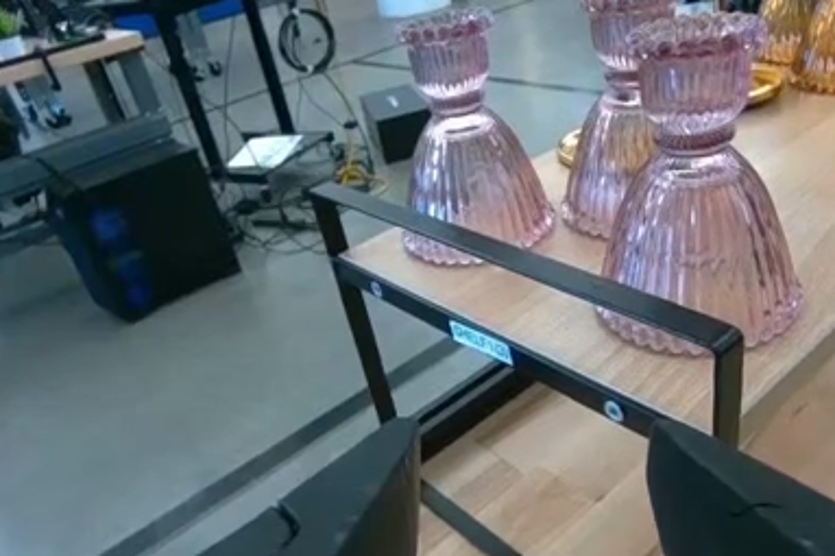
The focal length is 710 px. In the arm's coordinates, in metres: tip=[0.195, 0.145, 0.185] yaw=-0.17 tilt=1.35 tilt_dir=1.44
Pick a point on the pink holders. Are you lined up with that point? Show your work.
Pink holders: pixel (696, 186)
Spot straight below the gripper: below the image
Error right in the image ≈ 0.058 m
Error up in the image ≈ 0.133 m
Image right, in the arm's axes = (cos(yaw), sin(yaw)) = (cos(-0.17), sin(-0.17)) = (0.986, -0.169)
Image up, in the arm's axes = (-sin(yaw), cos(yaw)) = (0.169, 0.986)
Move = error right · image right + error up · image up = 0.058 · (0.986, -0.169) + 0.133 · (0.169, 0.986) = (0.080, 0.121) m
New position = tip + move = (0.195, 0.145) + (0.080, 0.121) = (0.275, 0.266) m
Distance to move = √(0.080² + 0.121²) = 0.145 m
Lined up (within 0.02 m)? 0.145 ≥ 0.02, so no
